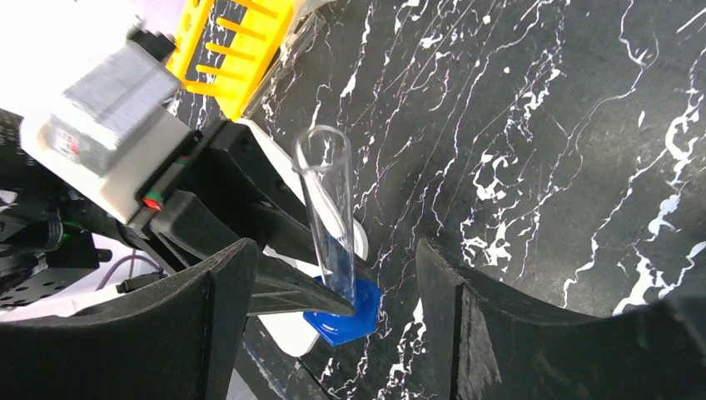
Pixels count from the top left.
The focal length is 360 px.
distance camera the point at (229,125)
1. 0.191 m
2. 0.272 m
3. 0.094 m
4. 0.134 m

1. 0.191 m

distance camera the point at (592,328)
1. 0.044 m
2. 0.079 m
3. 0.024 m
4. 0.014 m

1. 0.044 m

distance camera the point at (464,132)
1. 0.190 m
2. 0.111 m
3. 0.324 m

3. 0.324 m

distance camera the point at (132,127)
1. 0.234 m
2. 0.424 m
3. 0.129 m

3. 0.129 m

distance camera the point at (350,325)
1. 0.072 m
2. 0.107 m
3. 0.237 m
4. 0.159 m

3. 0.237 m

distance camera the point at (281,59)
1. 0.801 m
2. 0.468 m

2. 0.468 m

